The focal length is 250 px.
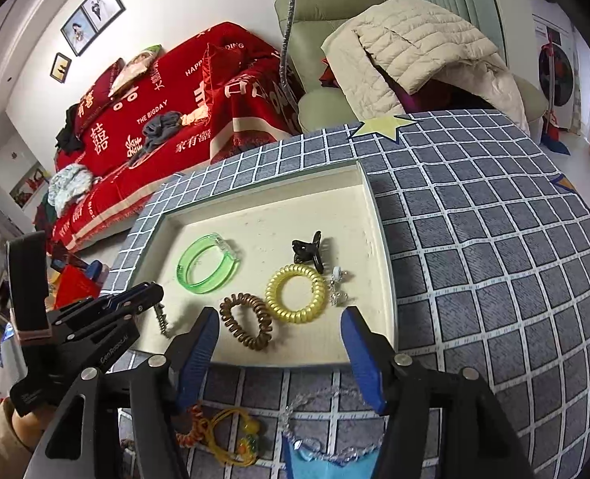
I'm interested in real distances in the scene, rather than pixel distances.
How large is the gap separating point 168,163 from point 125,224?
639mm

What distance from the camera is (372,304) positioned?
0.188 meters

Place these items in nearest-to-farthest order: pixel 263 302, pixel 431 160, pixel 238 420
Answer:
pixel 238 420, pixel 263 302, pixel 431 160

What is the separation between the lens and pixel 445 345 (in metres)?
0.146

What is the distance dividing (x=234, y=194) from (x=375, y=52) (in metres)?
0.527

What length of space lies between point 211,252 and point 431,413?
0.926ft

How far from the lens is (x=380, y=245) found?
0.200 meters

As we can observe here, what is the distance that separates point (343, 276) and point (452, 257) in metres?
0.103

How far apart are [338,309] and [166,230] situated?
28.0 cm

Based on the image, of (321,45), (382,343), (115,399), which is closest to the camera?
(115,399)

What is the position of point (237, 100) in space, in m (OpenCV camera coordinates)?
(-0.202, -0.511, 0.783)

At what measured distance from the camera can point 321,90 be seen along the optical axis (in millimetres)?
716

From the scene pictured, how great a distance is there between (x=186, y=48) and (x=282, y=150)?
4.696ft

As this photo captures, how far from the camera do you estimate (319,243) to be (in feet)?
0.813

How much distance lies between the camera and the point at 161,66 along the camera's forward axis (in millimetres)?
1168

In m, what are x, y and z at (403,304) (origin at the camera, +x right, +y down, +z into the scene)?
(0.088, 0.051, 0.180)

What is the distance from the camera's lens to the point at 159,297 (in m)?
0.215

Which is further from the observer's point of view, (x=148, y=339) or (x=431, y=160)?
(x=431, y=160)

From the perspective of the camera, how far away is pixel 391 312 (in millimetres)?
157

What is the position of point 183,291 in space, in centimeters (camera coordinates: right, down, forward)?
(-13.0, 6.1, 26.5)

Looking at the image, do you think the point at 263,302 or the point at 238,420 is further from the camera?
the point at 263,302

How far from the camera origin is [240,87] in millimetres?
764

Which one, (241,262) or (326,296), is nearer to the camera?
(326,296)
